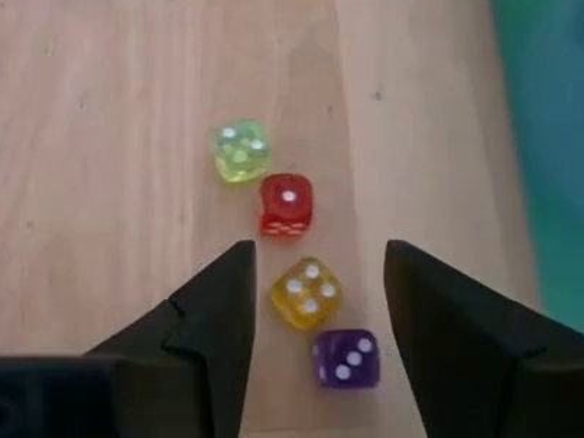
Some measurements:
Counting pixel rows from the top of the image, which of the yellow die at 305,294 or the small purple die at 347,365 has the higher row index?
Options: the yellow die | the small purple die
the small purple die
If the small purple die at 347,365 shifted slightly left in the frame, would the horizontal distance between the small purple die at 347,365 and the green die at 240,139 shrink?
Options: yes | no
yes
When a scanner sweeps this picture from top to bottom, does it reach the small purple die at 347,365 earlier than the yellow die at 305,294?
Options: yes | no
no
